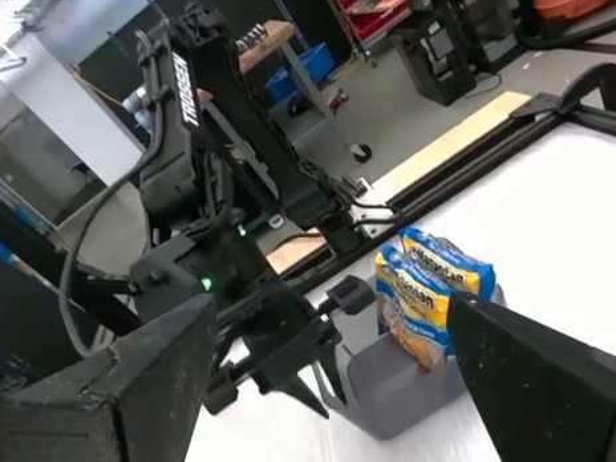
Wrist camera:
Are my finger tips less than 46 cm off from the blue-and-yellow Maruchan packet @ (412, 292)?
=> yes
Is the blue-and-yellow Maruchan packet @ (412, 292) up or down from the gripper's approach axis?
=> down
